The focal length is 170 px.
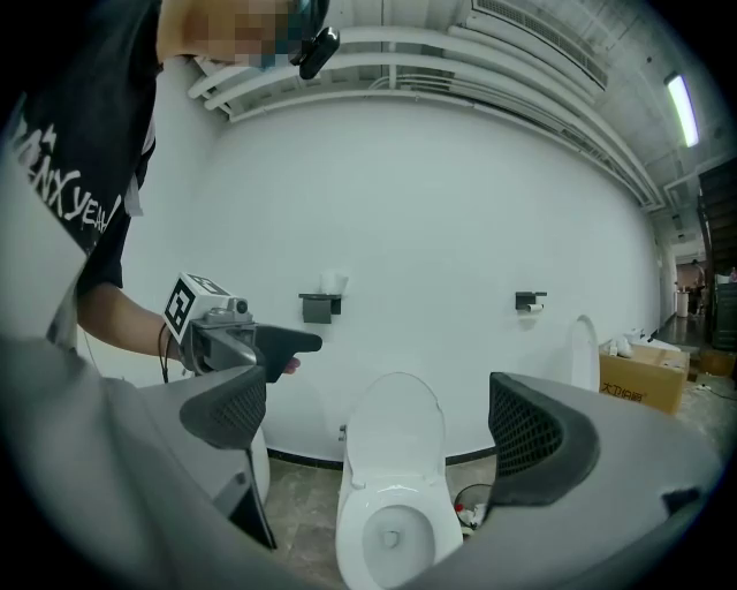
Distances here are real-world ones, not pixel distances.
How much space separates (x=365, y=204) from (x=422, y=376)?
3.123 ft

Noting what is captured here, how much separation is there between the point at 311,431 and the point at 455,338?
0.964m

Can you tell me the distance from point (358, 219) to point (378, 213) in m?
0.108

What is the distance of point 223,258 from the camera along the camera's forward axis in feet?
2.958

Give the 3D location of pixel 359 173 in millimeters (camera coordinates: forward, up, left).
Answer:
(902, 664, 56)

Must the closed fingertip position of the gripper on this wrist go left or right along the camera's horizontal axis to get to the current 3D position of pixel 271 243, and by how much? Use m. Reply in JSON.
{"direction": "left", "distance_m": 0.550}

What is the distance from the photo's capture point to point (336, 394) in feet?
2.682

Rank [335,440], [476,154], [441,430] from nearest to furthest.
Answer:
1. [441,430]
2. [335,440]
3. [476,154]

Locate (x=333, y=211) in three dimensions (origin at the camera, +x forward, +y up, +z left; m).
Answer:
(0.888, 0.414, 0.196)

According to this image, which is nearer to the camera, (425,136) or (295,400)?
(295,400)

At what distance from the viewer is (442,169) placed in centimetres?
88.8

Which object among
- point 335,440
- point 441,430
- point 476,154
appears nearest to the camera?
point 441,430

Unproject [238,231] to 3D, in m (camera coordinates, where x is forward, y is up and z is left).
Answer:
(0.910, 0.355, 0.819)

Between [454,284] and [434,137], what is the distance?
3.244 ft

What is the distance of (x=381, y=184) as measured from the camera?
0.891 m

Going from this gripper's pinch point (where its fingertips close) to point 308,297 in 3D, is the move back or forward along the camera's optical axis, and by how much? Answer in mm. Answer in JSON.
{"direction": "forward", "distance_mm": 641}

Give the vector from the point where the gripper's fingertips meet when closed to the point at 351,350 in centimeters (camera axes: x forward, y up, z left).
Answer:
(72.6, -26.2, 8.1)

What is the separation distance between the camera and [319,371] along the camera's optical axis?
2.720 feet

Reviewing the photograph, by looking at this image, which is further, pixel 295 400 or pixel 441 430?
pixel 295 400

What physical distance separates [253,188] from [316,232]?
1.969 feet

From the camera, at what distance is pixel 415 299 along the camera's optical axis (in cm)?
84.1

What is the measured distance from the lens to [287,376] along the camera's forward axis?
0.831 meters

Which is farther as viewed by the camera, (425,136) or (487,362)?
(425,136)

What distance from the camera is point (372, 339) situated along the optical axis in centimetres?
83.3

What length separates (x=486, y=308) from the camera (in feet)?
2.713

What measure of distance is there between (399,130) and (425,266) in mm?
950

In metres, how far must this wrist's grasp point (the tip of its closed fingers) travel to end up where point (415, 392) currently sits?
0.574
